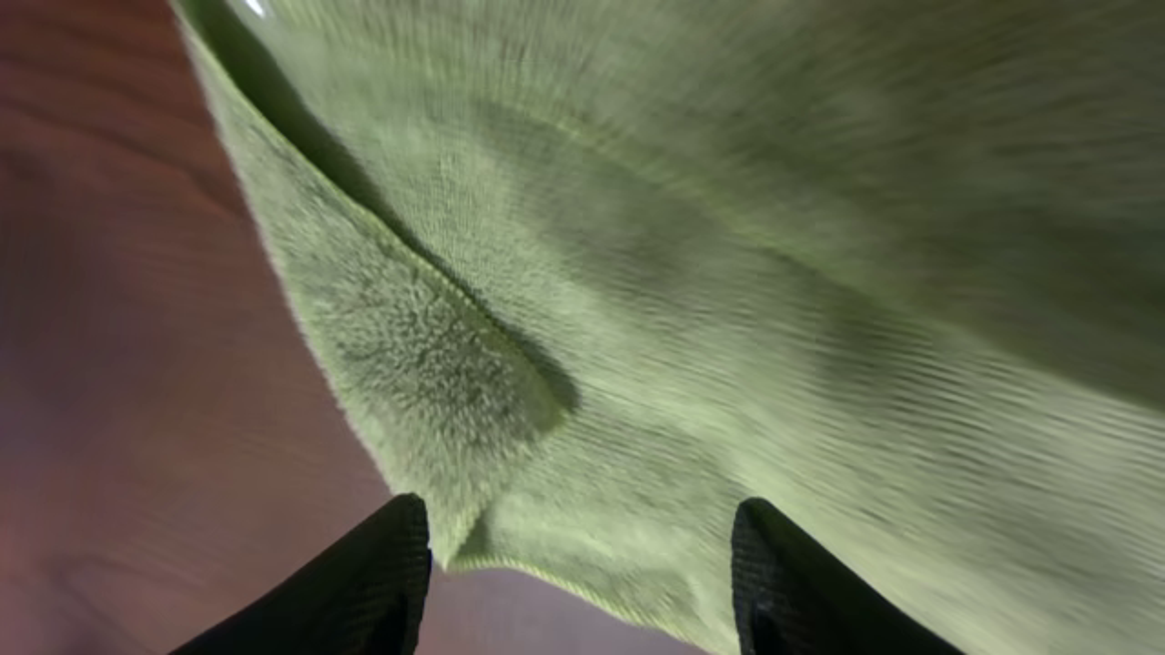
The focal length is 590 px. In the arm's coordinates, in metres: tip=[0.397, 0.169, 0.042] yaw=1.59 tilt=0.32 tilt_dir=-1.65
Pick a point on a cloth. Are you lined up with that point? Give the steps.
Cloth: at (714, 253)
Spot straight below the gripper: (644, 394)
Offset right in the image: about 0.013 m
Offset up in the image: about 0.036 m
Image right, in the arm's axes = (cos(yaw), sin(yaw)) = (cos(1.59), sin(1.59)) = (-0.019, 1.000)
Image up, in the arm's axes = (-sin(yaw), cos(yaw)) = (-1.000, -0.019)
Move = offset right * image right + offset up * image up = 0.013 * (-0.019, 1.000) + 0.036 * (-1.000, -0.019) = (-0.036, 0.012) m
New position = tip + move = (0.397, 0.169) + (-0.036, 0.012) = (0.361, 0.181) m
Length of the move = sqrt((-0.036)^2 + 0.012^2) = 0.038 m
Lined up (within 0.02 m)? 0.038 >= 0.02, so no
